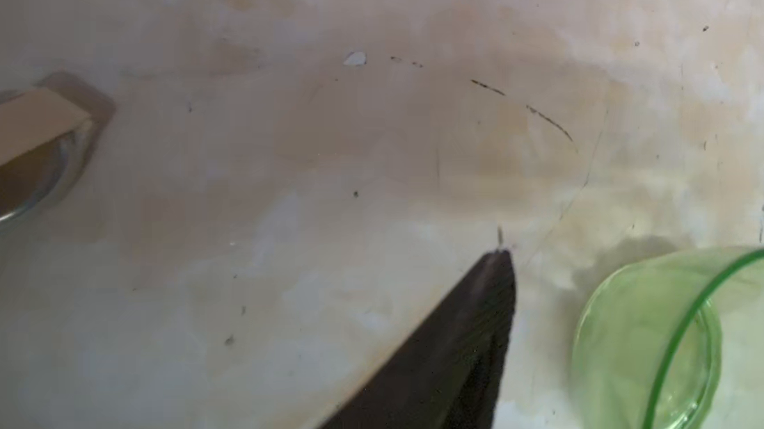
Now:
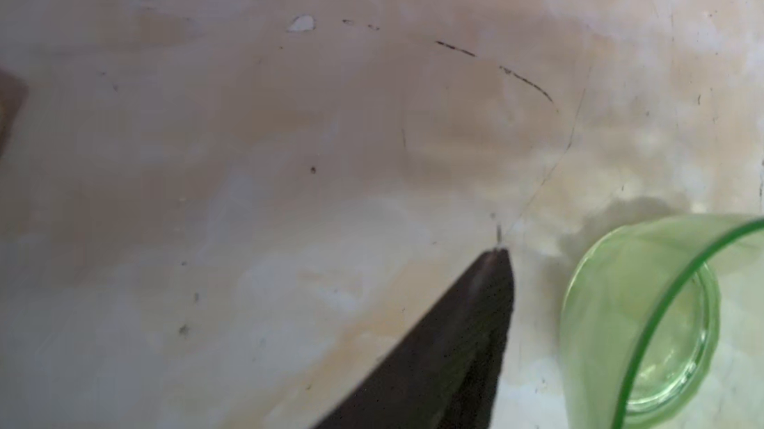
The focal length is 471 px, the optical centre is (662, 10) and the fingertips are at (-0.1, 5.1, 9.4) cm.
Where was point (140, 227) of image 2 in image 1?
[199, 239]
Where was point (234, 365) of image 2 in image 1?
[271, 378]
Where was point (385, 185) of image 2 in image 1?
[419, 212]
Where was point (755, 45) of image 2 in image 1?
[757, 96]
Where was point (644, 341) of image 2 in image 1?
[666, 361]
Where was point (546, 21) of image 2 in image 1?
[569, 66]
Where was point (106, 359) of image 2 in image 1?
[158, 364]
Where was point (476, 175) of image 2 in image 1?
[500, 206]
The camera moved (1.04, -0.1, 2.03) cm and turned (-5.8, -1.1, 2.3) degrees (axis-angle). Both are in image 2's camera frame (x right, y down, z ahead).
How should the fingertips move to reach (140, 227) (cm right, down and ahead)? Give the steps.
In image 1: (199, 239)
Lens distortion: small
Corrected for the turn = (199, 239) rotated by (5.8, 1.1, -2.3) degrees = (244, 196)
Parallax in x = 244 - 140 = 104 px
Pixels from centre = 244 - 662 = -418 px
Depth = (focal length * move right - pixels from centre * move ahead) / parallax = (471 * 1.04 - (-418) * 2.03) / 104 = (489.84 - (-848.54)) / 104 = 1338.38 / 104 = 12.9 cm
Right of the camera: about -14.4 cm
Down from the camera: about 5.6 cm
From the fingertips = (right, down, depth) - fingertips = (-14.4, 5.6, 12.9) - (-0.1, 5.1, 9.4) = (-14.3, 0.5, 3.5) cm
Would the fingertips close on that exact spot? no
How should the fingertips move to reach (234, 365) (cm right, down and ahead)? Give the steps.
In image 1: (271, 378)
Lens distortion: small
Corrected for the turn = (271, 378) rotated by (5.8, 1.1, -2.3) degrees = (325, 316)
Parallax in x = 325 - 234 = 91 px
Pixels from centre = 325 - 662 = -337 px
Depth = (focal length * move right - pixels from centre * move ahead) / parallax = (471 * 1.04 - (-337) * 2.03) / 91 = (489.84 - (-684.11)) / 91 = 1173.95 / 91 = 12.9 cm
Right of the camera: about -11.8 cm
Down from the camera: about 9.1 cm
From the fingertips = (right, down, depth) - fingertips = (-11.8, 9.1, 12.9) - (-0.1, 5.1, 9.4) = (-11.7, 4.0, 3.5) cm
Would the fingertips close on that exact spot? no
